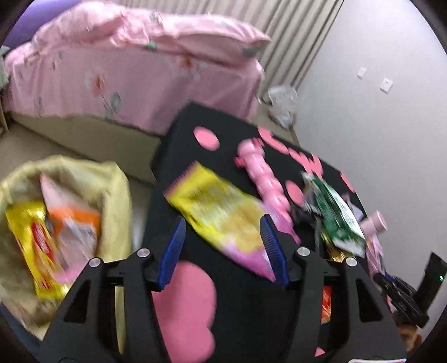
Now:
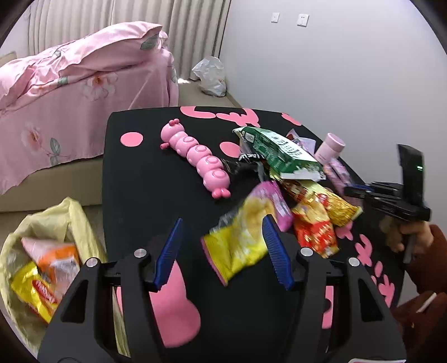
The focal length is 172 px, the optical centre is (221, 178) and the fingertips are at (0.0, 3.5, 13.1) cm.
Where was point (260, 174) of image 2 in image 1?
[317, 231]
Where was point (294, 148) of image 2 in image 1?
[350, 218]
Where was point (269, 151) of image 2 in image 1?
[328, 210]
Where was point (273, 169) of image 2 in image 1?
[326, 229]
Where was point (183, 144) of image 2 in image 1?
[259, 169]
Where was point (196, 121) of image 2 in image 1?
[270, 149]
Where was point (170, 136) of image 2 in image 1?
[247, 154]
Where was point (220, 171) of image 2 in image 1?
[287, 215]
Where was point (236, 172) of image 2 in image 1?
[298, 221]
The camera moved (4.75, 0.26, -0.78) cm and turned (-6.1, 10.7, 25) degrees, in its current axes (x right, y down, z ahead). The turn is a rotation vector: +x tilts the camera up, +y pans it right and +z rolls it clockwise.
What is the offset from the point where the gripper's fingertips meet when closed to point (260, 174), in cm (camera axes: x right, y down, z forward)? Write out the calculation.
Match in image 1: (317, 231)
Lens distortion: too large to triangulate
Depth ~ 23.3 cm
Right of the camera = (x - centre x) * depth / focal length = (260 - 221) * 23.3 / 172 = 5.3 cm
Down from the camera = (y - centre y) * depth / focal length = (174 - 178) * 23.3 / 172 = -0.5 cm
From the fingertips = (right, down, depth) - fingertips = (5.3, -0.5, 23.3) - (0.0, 3.5, 13.1) = (5.3, -4.0, 10.2) cm
If I closed now, would that point be between the fingertips? no
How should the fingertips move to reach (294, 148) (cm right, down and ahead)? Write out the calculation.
Match in image 1: (350, 218)
Lens distortion: too large to triangulate
Depth ~ 24.6 cm
Right of the camera ~ 11.2 cm
Down from the camera ~ -4.6 cm
From the fingertips = (right, down, depth) - fingertips = (11.2, -4.6, 24.6) - (0.0, 3.5, 13.1) = (11.2, -8.1, 11.5) cm
If I closed now, would that point be between the fingertips? no
